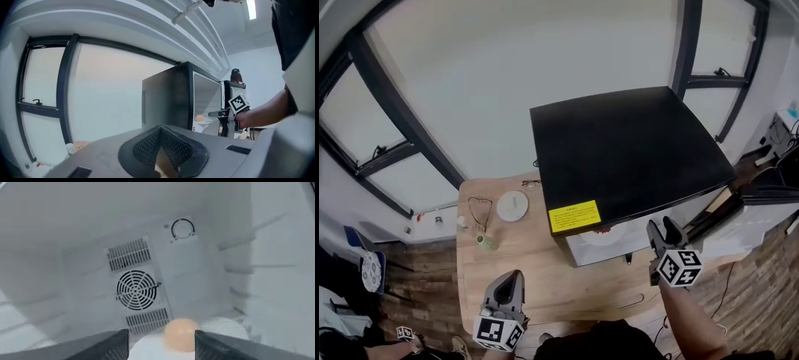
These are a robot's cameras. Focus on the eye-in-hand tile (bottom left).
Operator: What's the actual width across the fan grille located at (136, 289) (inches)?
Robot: 3.3 inches.
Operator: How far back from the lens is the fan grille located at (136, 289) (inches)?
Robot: 10.8 inches.
